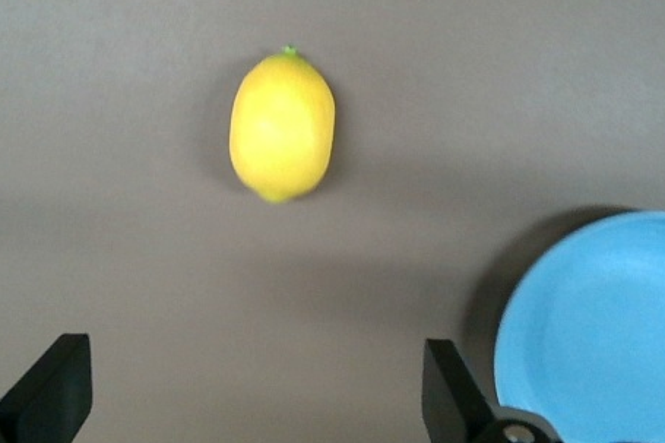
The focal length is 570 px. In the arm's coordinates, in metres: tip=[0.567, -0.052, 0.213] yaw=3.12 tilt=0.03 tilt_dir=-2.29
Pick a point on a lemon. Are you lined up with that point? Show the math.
Lemon: at (284, 103)
Going straight down, the gripper lands at: (273, 224)
Gap right in the picture ~ 0.008 m
Gap up in the picture ~ 0.080 m
Picture right, in the arm's axes = (cos(yaw), sin(yaw)) = (cos(3.12), sin(3.12)) = (-1.000, 0.022)
Picture up, in the arm's axes = (-sin(yaw), cos(yaw)) = (-0.022, -1.000)
Move = gap right * picture right + gap up * picture up = 0.008 * (-1.000, 0.022) + 0.080 * (-0.022, -1.000) = (-0.010, -0.080) m
Goal = tip + move = (0.567, -0.052) + (-0.010, -0.080) = (0.557, -0.132) m
Length of the move = sqrt((-0.010)**2 + (-0.080)**2) = 0.081 m
Lined up (within 0.02 m)? 0.081 >= 0.02, so no
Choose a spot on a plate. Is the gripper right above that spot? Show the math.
Plate: at (629, 329)
Going straight down, the gripper lands at: (273, 224)
Gap right in the picture ~ 0.240 m
Gap up in the picture ~ -0.076 m
Picture right, in the arm's axes = (cos(yaw), sin(yaw)) = (cos(3.12), sin(3.12)) = (-1.000, 0.022)
Picture up, in the arm's axes = (-sin(yaw), cos(yaw)) = (-0.022, -1.000)
Move = gap right * picture right + gap up * picture up = 0.240 * (-1.000, 0.022) + (-0.076) * (-0.022, -1.000) = (-0.238, 0.081) m
Goal = tip + move = (0.567, -0.052) + (-0.238, 0.081) = (0.329, 0.029) m
Length of the move = sqrt((-0.238)**2 + 0.081**2) = 0.251 m
Lined up (within 0.02 m)? 0.251 >= 0.02, so no
